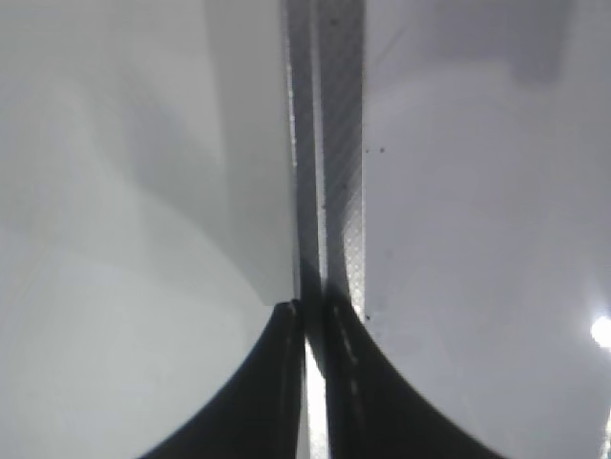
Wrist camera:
Input: Please verify whether the lens is less than 30 centimetres from the spot at (137, 224). Write 1 for yes and 0 for no.
Output: 1
Input: What distance separates the spot at (329, 70) from the camera (centimetres)?
Output: 10.8 centimetres.
Input: how far is the spot at (404, 320) from the spot at (407, 61) in real life
In centimetres, please.
Output: 7.2 centimetres.
Input: distance camera the spot at (245, 278)
In centimetres, please.
Output: 12.9 centimetres.
Input: Estimate depth: the spot at (407, 61). In centimetres, please.
Output: 10.9 centimetres.
Input: Less than 22 centimetres from the camera: is that where the spot at (403, 293) is? Write 1 for yes and 0 for no.
Output: 1
Input: From the camera, how far is the spot at (404, 320) (centimetres)?
Output: 13.7 centimetres.
